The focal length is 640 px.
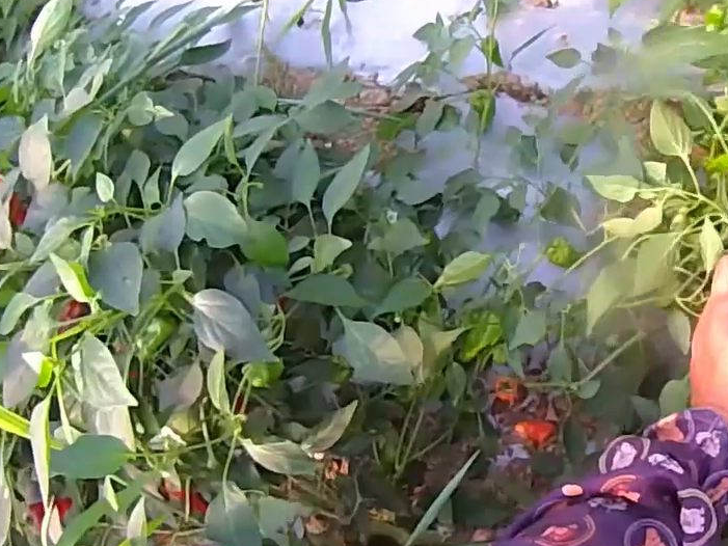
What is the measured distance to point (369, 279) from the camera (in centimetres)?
49.4

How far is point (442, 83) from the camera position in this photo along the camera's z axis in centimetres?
66.8

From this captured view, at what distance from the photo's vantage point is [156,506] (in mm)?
457

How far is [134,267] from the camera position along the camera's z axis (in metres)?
0.330

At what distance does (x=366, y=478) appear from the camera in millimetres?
517

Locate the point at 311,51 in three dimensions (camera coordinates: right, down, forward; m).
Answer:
(-0.082, -0.273, 0.767)

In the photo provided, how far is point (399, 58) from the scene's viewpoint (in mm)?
742

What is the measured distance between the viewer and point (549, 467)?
0.579 m

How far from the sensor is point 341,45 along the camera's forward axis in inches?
29.75

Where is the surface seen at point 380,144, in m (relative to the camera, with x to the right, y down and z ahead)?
(0.012, -0.139, 0.692)

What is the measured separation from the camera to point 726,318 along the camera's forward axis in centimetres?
34.0
